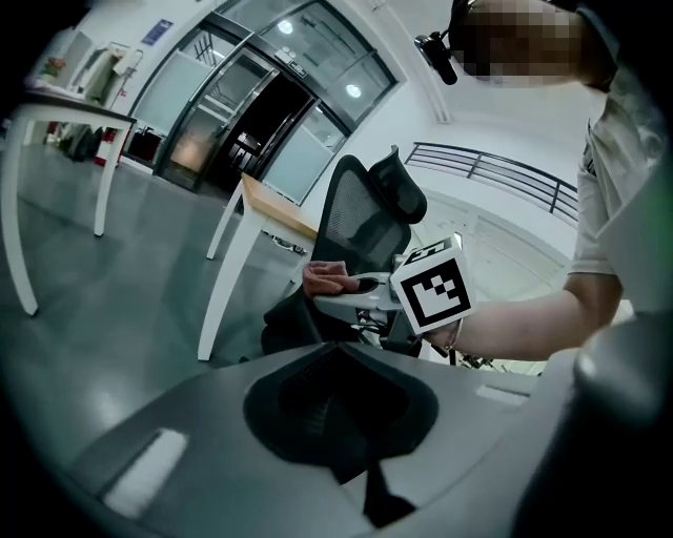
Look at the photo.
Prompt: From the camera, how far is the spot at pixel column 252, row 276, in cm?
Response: Around 133.1 centimetres.

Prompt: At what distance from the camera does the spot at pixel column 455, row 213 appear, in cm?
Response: It's about 292.1 centimetres away.

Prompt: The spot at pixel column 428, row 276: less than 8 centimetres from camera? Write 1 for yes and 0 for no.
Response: 0

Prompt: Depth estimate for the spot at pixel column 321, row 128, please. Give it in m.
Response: I'd say 2.399 metres.

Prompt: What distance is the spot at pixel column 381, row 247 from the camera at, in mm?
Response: Estimated at 615 millimetres.

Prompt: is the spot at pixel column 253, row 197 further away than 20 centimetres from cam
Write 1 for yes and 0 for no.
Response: 1

